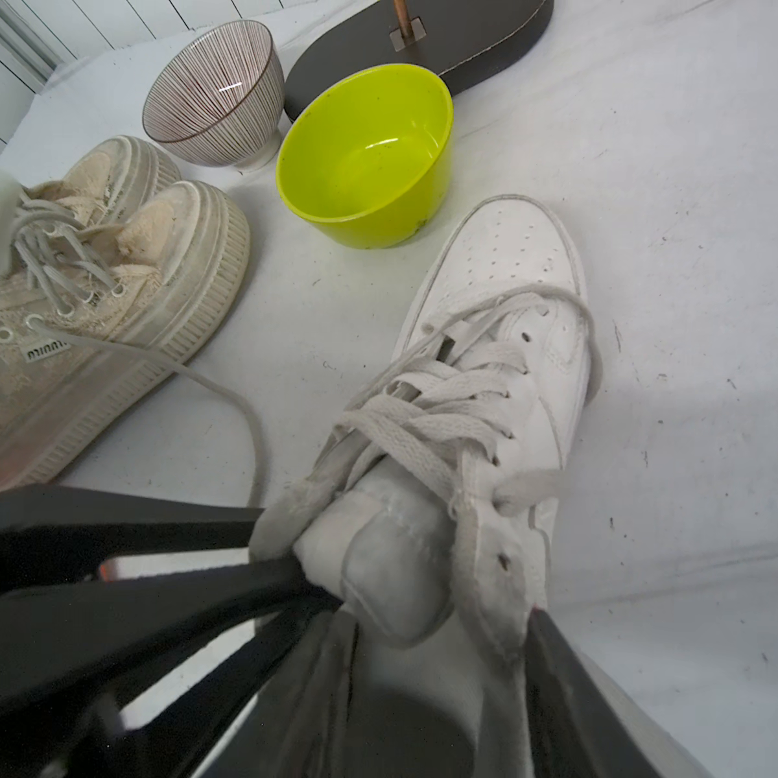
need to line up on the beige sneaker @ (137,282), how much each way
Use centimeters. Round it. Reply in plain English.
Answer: Shift it 19 cm to the left and 2 cm up.
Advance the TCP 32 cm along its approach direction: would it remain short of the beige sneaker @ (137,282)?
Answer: No
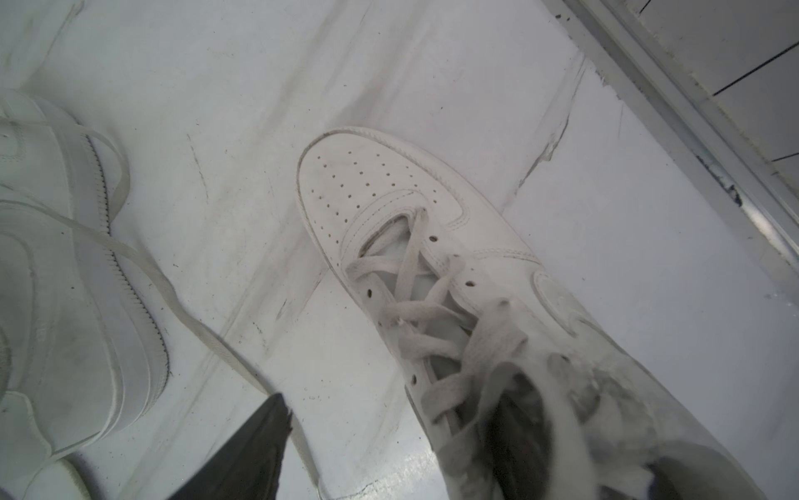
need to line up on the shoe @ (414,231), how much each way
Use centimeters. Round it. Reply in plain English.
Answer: Shift it 1 cm to the right and 4 cm up.
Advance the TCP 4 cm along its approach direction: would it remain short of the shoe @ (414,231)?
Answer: Yes
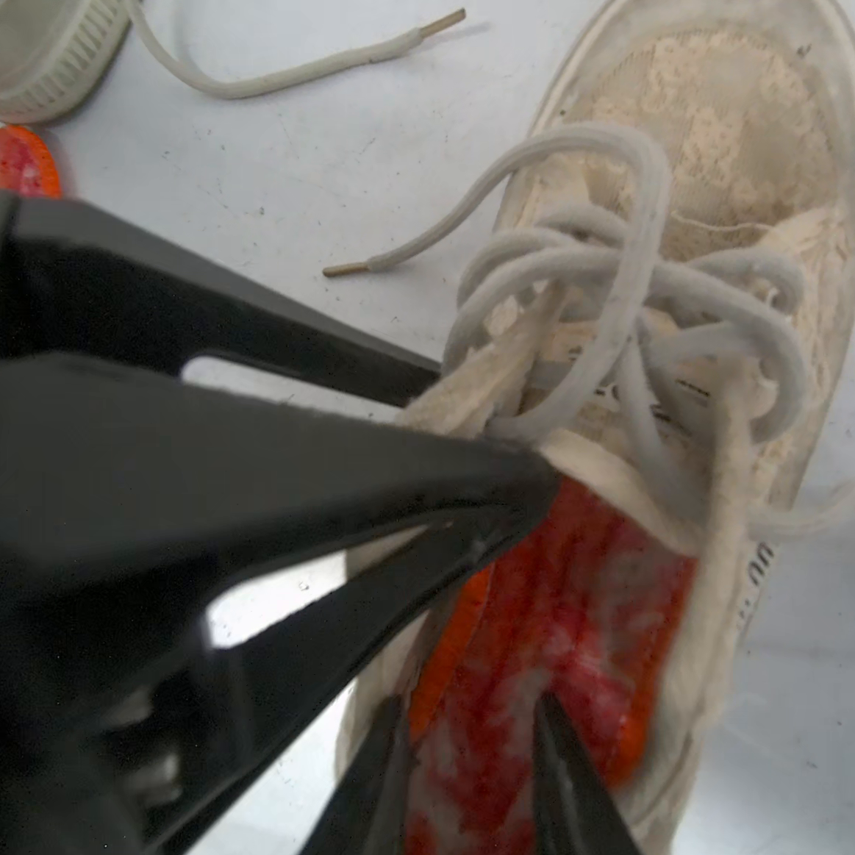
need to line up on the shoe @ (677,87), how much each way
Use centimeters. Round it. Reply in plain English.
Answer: Shift it 5 cm to the right and 11 cm up.
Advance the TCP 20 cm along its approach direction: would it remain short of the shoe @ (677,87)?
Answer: No
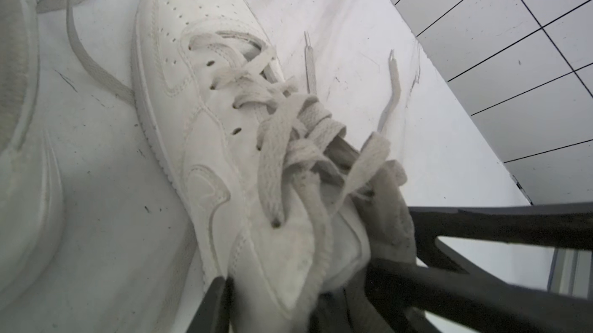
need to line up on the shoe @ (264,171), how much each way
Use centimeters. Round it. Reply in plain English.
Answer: Shift it 0 cm to the right and 4 cm up.
